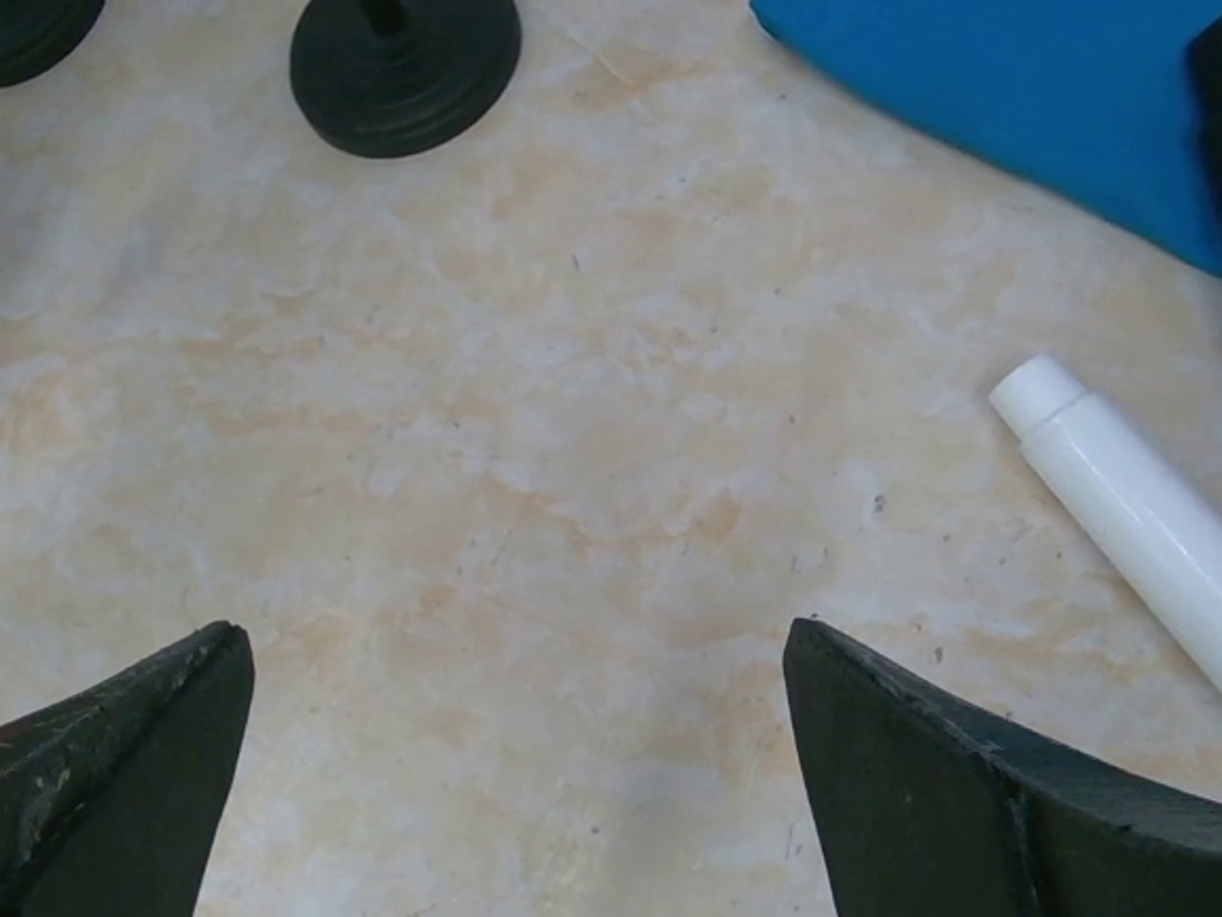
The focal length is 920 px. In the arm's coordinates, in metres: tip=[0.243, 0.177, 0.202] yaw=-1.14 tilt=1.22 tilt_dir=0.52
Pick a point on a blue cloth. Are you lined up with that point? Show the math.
Blue cloth: pixel (1045, 83)
Spot straight below the gripper: (649, 747)
Error right in the picture ≈ 0.159 m
Error up in the picture ≈ 0.231 m
Picture right, in the arm's axes = (cos(yaw), sin(yaw)) = (cos(-1.14), sin(-1.14)) = (0.418, -0.909)
Picture up, in the arm's axes = (-sin(yaw), cos(yaw)) = (0.909, 0.418)
Move = error right × picture right + error up × picture up = 0.159 × (0.418, -0.909) + 0.231 × (0.909, 0.418) = (0.276, -0.048) m
Target = tip + move = (0.243, 0.177) + (0.276, -0.048) = (0.519, 0.129) m
Length of the move = √(0.276² + (-0.048)²) = 0.280 m
Lined up (within 0.02 m)? 0.280 ≥ 0.02, so no
